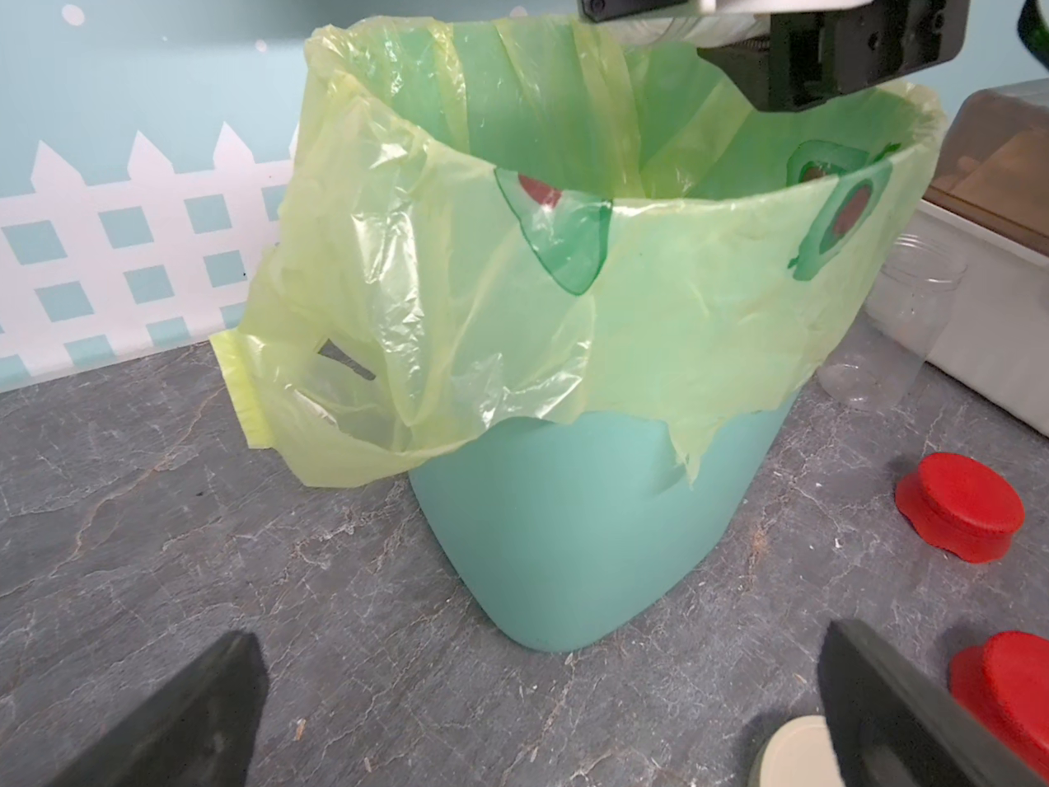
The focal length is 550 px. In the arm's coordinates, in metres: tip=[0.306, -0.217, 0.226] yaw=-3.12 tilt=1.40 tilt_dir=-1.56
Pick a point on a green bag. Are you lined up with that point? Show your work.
Green bag: at (564, 238)
Going straight down, the gripper lands: below the picture
Gap right in the picture ≈ 0.005 m
Gap up in the picture ≈ 0.075 m
Picture right, in the arm's axes = (cos(yaw), sin(yaw)) = (cos(-3.12), sin(-3.12)) = (-1.000, -0.022)
Picture up, in the arm's axes = (-sin(yaw), cos(yaw)) = (0.022, -1.000)
Move = gap right × picture right + gap up × picture up = 0.005 × (-1.000, -0.022) + 0.075 × (0.022, -1.000) = (-0.003, -0.075) m
New position = tip + move = (0.306, -0.217) + (-0.003, -0.075) = (0.303, -0.292) m
Distance to move = √((-0.003)² + (-0.075)²) = 0.075 m
Lined up (within 0.02 m)? 0.075 ≥ 0.02, so no
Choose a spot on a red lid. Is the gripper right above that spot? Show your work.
Red lid: at (966, 489)
Going straight down, the gripper lands: below the picture
Gap right in the picture ≈ 0.307 m
Gap up in the picture ≈ 0.206 m
Picture right, in the arm's axes = (cos(yaw), sin(yaw)) = (cos(-3.12), sin(-3.12)) = (-1.000, -0.022)
Picture up, in the arm's axes = (-sin(yaw), cos(yaw)) = (0.022, -1.000)
Move = gap right × picture right + gap up × picture up = 0.307 × (-1.000, -0.022) + 0.206 × (0.022, -1.000) = (-0.302, -0.213) m
New position = tip + move = (0.306, -0.217) + (-0.302, -0.213) = (0.004, -0.430) m
Distance to move = √((-0.302)² + (-0.213)²) = 0.370 m
Lined up (within 0.02 m)? 0.370 ≥ 0.02, so no
